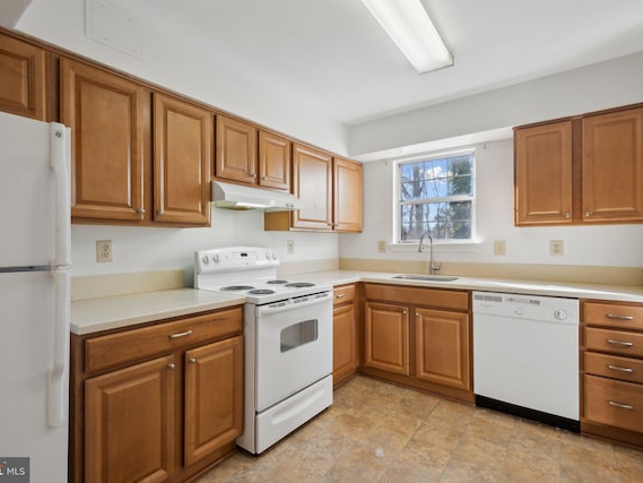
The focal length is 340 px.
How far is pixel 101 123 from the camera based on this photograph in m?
1.69

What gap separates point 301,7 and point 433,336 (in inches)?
93.8

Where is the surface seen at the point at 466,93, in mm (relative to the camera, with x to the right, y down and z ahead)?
(1181, -1212, 2844)

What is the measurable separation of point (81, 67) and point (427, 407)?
117 inches

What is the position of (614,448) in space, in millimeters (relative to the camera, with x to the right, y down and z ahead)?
(1718, 1215, 2064)

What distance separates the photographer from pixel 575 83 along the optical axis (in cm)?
247

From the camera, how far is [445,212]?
337 centimetres

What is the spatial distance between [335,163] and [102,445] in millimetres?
2777

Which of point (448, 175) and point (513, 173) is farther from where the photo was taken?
point (448, 175)

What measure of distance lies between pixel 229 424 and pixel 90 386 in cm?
81

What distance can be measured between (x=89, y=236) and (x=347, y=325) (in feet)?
6.48

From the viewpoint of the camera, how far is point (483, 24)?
1966mm

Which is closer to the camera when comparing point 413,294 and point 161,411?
point 161,411

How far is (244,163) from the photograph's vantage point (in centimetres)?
244

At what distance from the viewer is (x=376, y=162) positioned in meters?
3.75

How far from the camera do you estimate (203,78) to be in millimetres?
2196

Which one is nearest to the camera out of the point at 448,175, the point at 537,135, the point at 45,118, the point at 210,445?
the point at 45,118

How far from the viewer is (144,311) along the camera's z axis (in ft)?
5.10

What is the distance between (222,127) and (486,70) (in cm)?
191

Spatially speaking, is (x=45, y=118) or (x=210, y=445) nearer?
(x=45, y=118)

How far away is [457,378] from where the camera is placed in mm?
2613

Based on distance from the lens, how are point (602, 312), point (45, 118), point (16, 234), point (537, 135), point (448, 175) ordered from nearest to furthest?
point (16, 234) < point (45, 118) < point (602, 312) < point (537, 135) < point (448, 175)

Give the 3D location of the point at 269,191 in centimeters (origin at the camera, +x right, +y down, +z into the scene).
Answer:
(-40, -38, 259)
